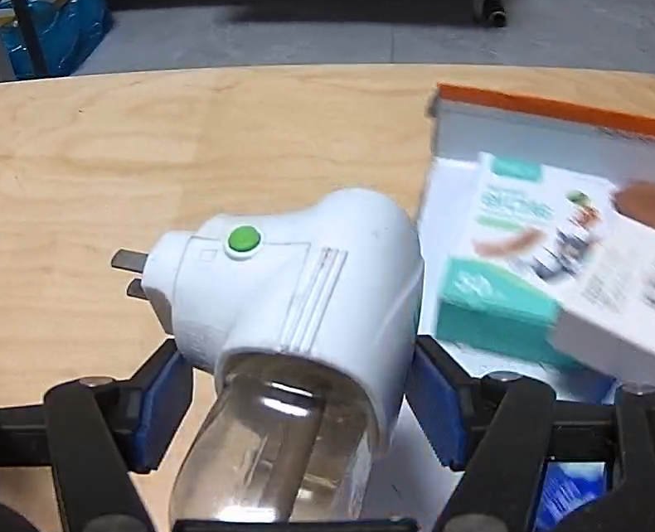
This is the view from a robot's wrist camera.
range to the surface at (509, 256) (centimetres):
25.2
range to the surface at (100, 198) (centimetres):
34.1
range to the surface at (46, 178) (centimetres):
35.7
